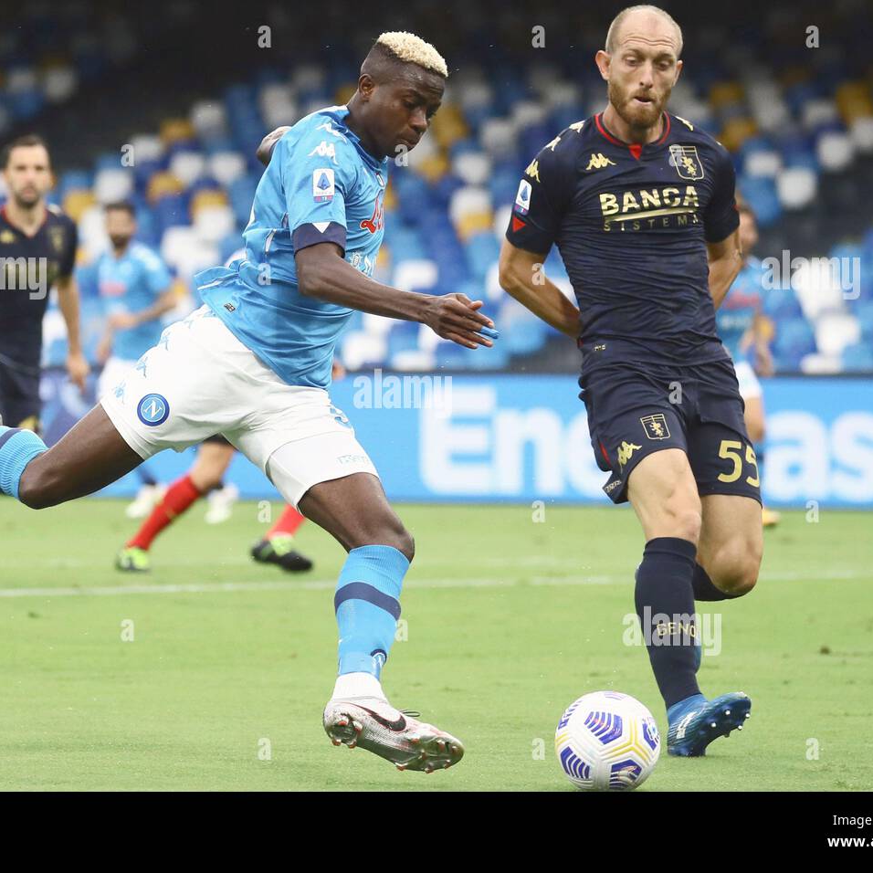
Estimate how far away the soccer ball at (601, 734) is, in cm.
498.8
